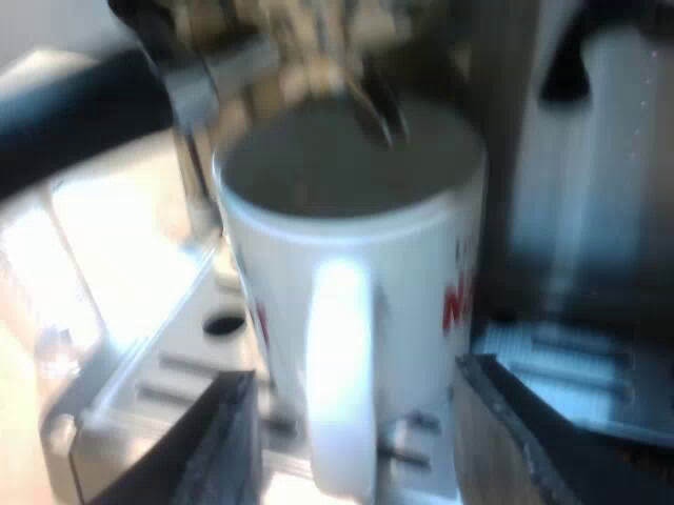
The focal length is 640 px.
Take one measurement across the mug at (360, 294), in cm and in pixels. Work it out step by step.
Actual size: about 7.6 cm
Opposite edges: (255, 325), (475, 262)
Apparent size = sqrt((475 - 255)^2 + (325 - 262)^2) = 229 px
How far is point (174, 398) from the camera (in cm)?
24.2
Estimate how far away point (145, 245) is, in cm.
40.3
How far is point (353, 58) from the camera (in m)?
0.171
